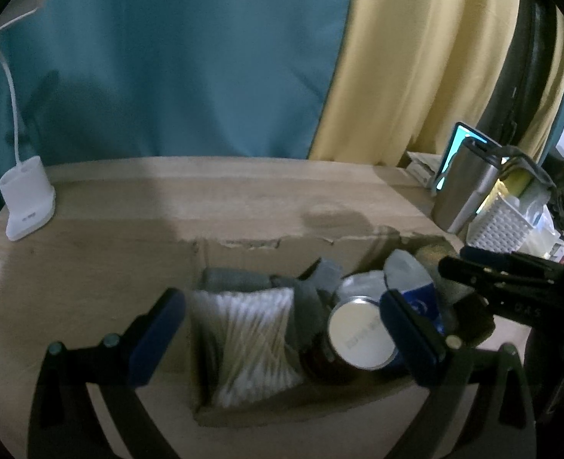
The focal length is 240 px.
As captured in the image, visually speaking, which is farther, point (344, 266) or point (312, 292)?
point (344, 266)

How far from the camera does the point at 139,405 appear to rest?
4.5 centimetres

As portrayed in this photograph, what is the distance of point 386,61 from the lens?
11.31 inches

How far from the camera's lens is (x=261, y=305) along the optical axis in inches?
5.15

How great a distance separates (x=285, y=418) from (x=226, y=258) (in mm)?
118

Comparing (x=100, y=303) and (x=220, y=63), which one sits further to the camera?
(x=220, y=63)

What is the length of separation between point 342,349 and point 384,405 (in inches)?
3.78

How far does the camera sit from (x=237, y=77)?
291mm

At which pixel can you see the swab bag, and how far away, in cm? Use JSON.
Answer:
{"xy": [251, 341], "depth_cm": 11.9}

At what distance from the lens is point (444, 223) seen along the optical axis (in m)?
0.341

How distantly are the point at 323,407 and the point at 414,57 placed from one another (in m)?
0.464

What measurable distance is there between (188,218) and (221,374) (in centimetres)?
20.5

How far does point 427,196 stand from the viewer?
0.425m

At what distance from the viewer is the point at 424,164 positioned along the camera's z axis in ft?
1.472

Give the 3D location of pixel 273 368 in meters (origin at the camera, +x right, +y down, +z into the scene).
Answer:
(-0.005, 0.081, 0.121)

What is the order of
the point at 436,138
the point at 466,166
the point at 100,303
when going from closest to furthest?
the point at 100,303 → the point at 466,166 → the point at 436,138

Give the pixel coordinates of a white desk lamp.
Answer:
(26, 200)

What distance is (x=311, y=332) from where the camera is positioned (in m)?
0.140

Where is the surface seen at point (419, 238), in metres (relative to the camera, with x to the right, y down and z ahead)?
(0.137, 0.010, 0.207)
